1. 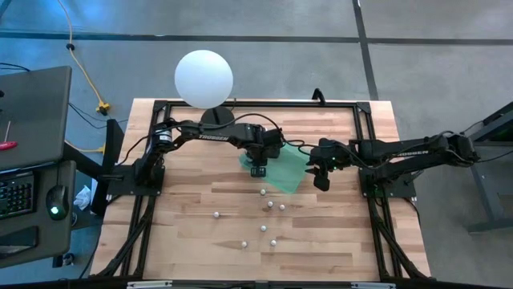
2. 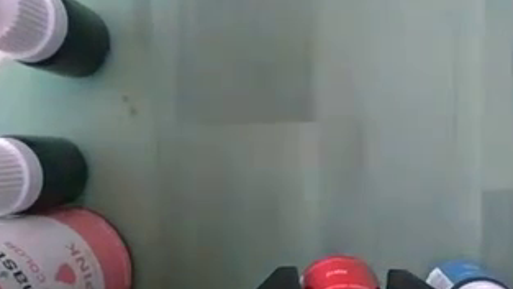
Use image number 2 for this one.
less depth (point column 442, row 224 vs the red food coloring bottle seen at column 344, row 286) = The red food coloring bottle seen at column 344, row 286
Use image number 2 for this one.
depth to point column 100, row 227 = 5.4in
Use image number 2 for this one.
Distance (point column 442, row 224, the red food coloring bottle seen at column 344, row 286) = 2.2in
